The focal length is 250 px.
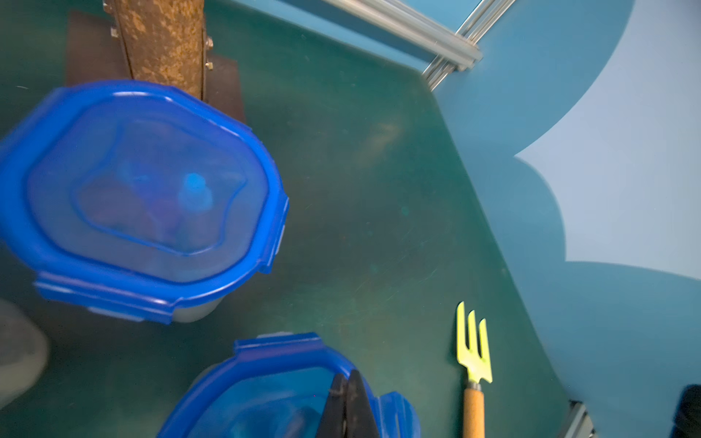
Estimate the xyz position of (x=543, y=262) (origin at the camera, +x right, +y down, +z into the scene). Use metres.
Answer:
(0.366, 0.040, 0.455)

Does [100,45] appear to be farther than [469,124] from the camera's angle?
No

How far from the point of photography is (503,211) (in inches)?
19.26

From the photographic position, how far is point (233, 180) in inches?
3.96

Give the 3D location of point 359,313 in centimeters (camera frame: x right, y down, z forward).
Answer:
(1.6, 7.8, 27.5)

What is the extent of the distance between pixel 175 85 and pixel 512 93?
537 millimetres

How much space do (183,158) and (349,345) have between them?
0.727 ft

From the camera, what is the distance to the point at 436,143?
0.471m

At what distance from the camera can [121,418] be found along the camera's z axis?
6.38 inches

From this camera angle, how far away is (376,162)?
0.366 meters

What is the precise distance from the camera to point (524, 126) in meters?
0.452

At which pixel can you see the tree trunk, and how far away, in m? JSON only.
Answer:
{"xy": [163, 38], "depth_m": 0.178}

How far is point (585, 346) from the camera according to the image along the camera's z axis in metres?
0.425

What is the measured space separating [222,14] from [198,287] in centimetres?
36.6

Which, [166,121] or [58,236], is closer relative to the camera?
[58,236]

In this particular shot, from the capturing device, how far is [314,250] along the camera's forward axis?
27.0 cm

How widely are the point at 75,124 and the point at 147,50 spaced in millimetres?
154

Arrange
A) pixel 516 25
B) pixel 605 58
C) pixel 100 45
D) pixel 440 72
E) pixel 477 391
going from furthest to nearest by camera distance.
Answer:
pixel 440 72
pixel 516 25
pixel 605 58
pixel 477 391
pixel 100 45
